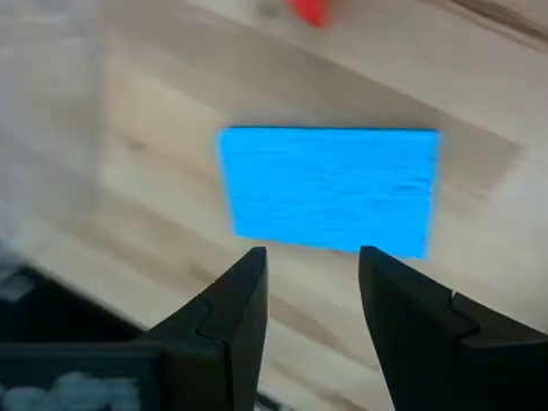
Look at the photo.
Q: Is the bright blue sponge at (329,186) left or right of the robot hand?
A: right
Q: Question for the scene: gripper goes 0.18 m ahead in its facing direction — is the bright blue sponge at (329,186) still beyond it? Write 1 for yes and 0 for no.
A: 0
